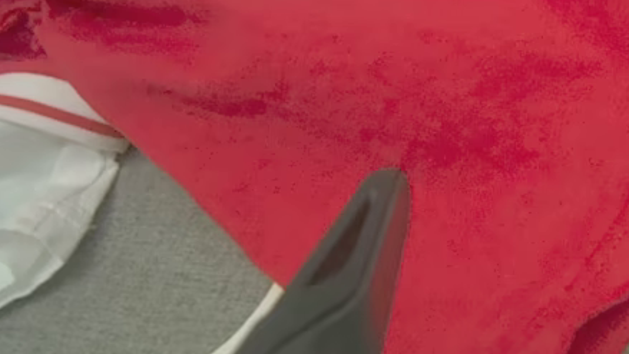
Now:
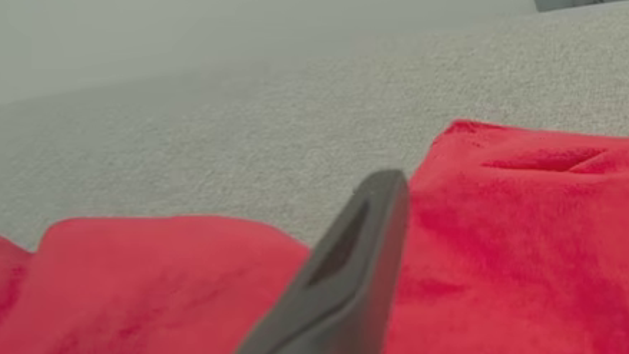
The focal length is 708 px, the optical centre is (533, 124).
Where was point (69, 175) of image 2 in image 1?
out of view
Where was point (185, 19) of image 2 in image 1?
out of view
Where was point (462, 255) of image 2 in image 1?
out of view
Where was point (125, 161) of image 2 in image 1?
out of view
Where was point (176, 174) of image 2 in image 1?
out of view
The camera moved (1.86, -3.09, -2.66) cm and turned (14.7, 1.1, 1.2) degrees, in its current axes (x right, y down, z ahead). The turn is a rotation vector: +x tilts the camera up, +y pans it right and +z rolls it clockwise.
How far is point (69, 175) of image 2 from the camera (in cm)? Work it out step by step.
In image 1: out of view, so can't triangulate
Depth ≈ 40.1 cm
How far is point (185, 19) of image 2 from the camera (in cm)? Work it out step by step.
In image 1: out of view, so can't triangulate
Depth ≈ 86.9 cm
